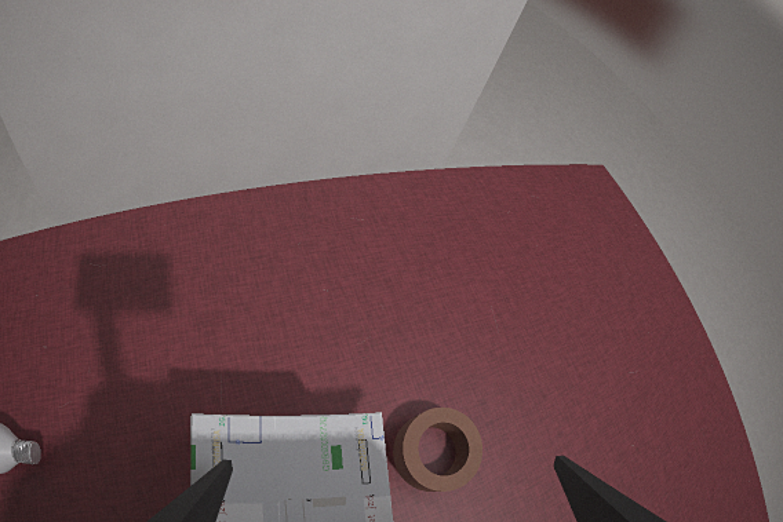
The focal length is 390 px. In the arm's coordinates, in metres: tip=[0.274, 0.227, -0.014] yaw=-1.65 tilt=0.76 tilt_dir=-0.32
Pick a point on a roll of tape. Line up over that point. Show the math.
Roll of tape: pixel (459, 438)
Spot straight below the gripper: (379, 475)
Offset right in the image: about 0.069 m
Offset up in the image: about 0.025 m
Image right, in the arm's axes = (cos(yaw), sin(yaw)) = (cos(-1.65), sin(-1.65)) = (-0.079, -0.997)
Image up, in the arm's axes = (-sin(yaw), cos(yaw)) = (0.997, -0.079)
Move = offset right * image right + offset up * image up = 0.069 * (-0.079, -0.997) + 0.025 * (0.997, -0.079) = (0.019, -0.071) m
Goal = tip + move = (0.274, 0.227) + (0.019, -0.071) = (0.293, 0.156) m
Length of the move = sqrt(0.019^2 + (-0.071)^2) = 0.073 m
Lined up before moving (within 0.02 m)? 0.073 >= 0.02, so no
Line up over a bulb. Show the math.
Bulb: pixel (2, 448)
Spot straight below the gripper: (379, 475)
Offset right in the image: about -0.197 m
Offset up in the image: about -0.021 m (measured in the arm's xy plane; from this camera angle, the point appears above the landing spot)
Image right, in the arm's axes = (cos(yaw), sin(yaw)) = (cos(-1.65), sin(-1.65)) = (-0.079, -0.997)
Image up, in the arm's axes = (-sin(yaw), cos(yaw)) = (0.997, -0.079)
Move = offset right * image right + offset up * image up = -0.197 * (-0.079, -0.997) + (-0.021) * (0.997, -0.079) = (-0.005, 0.198) m
Goal = tip + move = (0.274, 0.227) + (-0.005, 0.198) = (0.269, 0.425) m
Length of the move = sqrt((-0.005)^2 + 0.198^2) = 0.198 m
Lined up before moving (within 0.02 m)? 0.198 >= 0.02, so no
